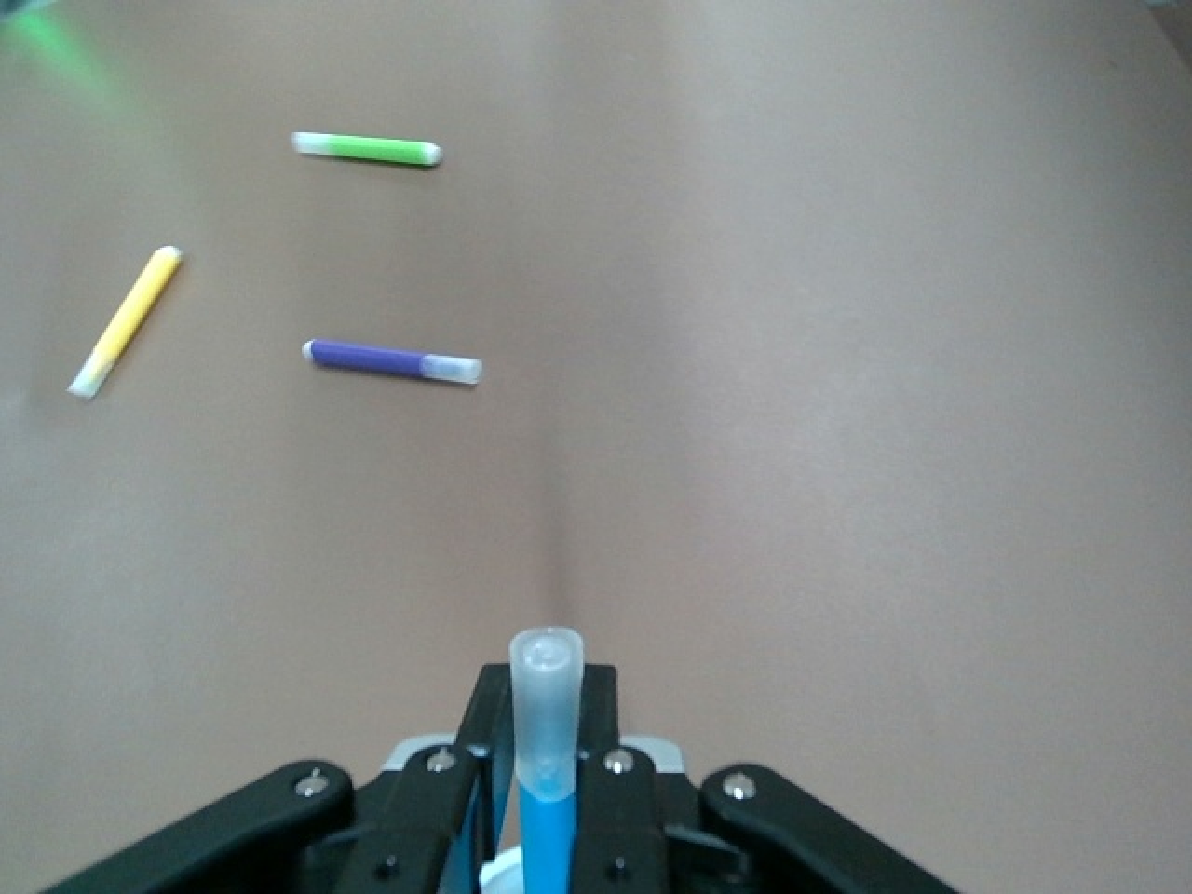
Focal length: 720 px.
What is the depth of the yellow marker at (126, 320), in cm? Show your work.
True span ≈ 13.3 cm
Endpoints: (78, 395), (173, 248)
Span in pixels = √((173 − 78)² + (395 − 248)²) = 175 px
Depth = focal length × true span / span in pixels = 720 × 13.3 / 175 = 54.7 cm
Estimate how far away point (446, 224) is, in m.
0.51
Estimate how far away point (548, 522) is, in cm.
40.9
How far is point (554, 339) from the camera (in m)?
0.45
